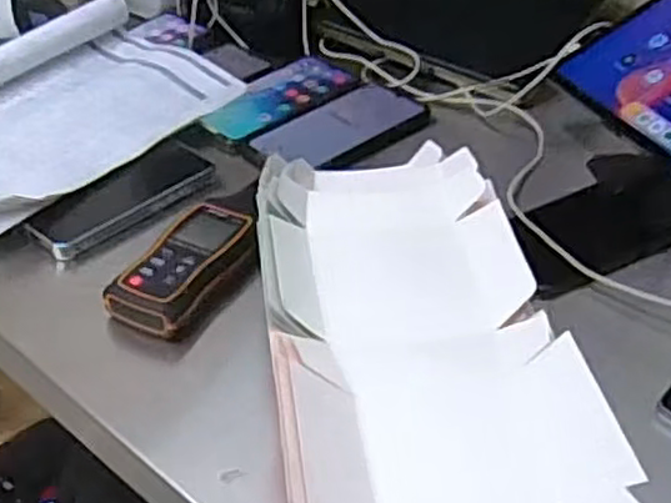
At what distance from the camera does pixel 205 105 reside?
0.758 m

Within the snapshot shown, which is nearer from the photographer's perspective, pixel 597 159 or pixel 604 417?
pixel 604 417

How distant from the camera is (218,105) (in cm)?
77.2

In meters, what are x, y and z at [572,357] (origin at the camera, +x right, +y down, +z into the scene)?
(0.130, 0.060, 0.479)

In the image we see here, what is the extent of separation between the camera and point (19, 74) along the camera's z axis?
76.5 centimetres

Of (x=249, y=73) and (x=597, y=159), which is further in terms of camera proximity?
(x=249, y=73)

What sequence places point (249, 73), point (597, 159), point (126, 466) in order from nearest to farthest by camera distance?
point (126, 466)
point (597, 159)
point (249, 73)

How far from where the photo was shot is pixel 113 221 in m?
0.647

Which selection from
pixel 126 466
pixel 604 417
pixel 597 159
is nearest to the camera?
pixel 604 417

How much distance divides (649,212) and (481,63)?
1.297 feet

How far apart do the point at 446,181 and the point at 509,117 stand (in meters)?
0.195

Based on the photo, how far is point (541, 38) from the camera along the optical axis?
99.2 cm

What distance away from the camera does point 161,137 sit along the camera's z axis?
71.7 centimetres

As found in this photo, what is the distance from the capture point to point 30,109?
71.5 centimetres

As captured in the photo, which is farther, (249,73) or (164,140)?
(249,73)

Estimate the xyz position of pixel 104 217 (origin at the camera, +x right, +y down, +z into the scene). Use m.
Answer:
(-0.184, -0.026, 0.648)

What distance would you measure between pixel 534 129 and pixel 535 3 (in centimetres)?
26.0

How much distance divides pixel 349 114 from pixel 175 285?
28.7 cm

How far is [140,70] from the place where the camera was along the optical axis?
2.548 ft

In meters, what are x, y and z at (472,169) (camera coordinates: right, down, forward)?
(0.100, -0.060, 0.646)

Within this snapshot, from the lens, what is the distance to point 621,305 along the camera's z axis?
0.599 m

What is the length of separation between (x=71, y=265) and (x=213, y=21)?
1.215ft

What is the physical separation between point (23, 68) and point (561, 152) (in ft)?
1.636
